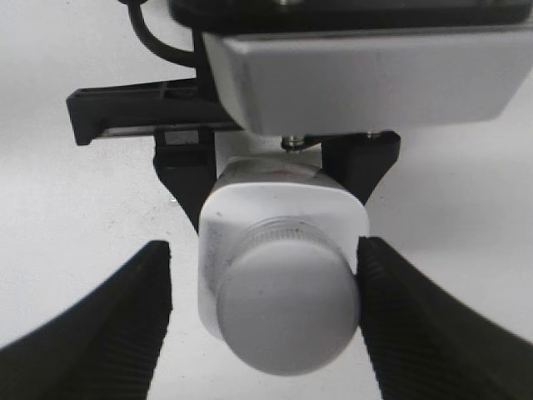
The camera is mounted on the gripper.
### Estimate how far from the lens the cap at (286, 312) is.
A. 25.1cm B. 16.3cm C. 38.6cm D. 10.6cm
D. 10.6cm

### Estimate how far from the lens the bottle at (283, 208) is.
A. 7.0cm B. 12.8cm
B. 12.8cm

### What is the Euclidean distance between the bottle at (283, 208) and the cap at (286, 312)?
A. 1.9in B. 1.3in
B. 1.3in

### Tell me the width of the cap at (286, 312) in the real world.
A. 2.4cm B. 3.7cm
B. 3.7cm

